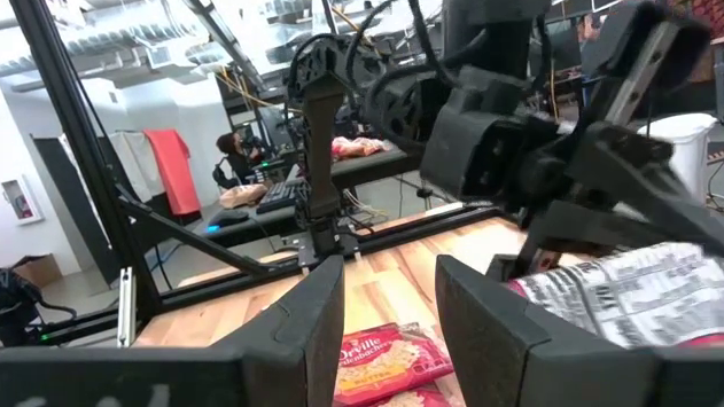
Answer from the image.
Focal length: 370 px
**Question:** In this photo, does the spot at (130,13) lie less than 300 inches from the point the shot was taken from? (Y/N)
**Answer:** Y

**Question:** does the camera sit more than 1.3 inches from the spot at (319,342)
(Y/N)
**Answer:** Y

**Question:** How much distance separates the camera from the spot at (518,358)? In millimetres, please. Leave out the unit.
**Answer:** 62

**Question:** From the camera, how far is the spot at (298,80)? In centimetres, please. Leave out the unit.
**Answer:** 52.7

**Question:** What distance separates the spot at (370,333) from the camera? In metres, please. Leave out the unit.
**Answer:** 0.420

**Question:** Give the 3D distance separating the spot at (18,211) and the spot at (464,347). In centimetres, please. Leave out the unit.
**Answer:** 520.8

